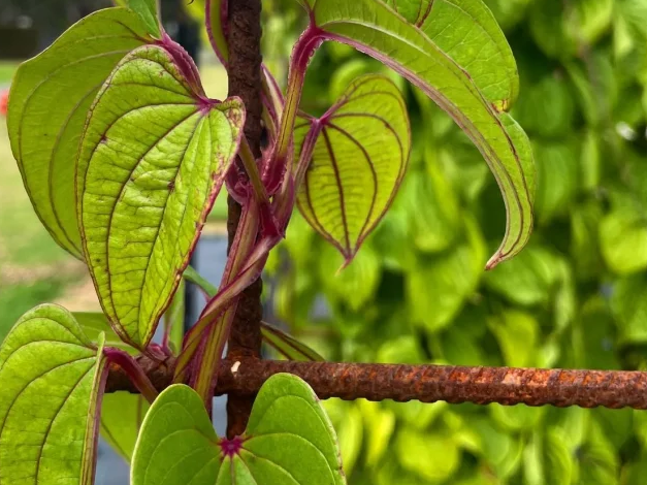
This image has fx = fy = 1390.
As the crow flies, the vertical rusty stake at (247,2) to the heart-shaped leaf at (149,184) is 83 millimetres.
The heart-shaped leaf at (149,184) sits 371 millimetres from the camera.
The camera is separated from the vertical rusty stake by 431 millimetres.
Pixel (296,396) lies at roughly 393 millimetres from the camera.
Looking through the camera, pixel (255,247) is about 426 millimetres away.
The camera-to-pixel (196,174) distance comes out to 367 millimetres.
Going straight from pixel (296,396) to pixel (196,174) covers 74 millimetres.
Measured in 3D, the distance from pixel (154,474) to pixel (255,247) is 82 millimetres.
